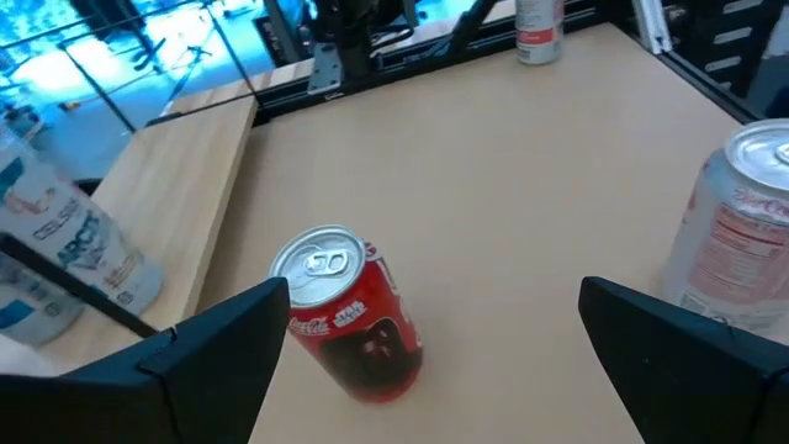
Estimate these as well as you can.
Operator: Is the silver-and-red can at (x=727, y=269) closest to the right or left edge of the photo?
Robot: right
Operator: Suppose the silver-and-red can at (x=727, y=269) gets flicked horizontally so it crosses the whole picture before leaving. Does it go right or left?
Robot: left
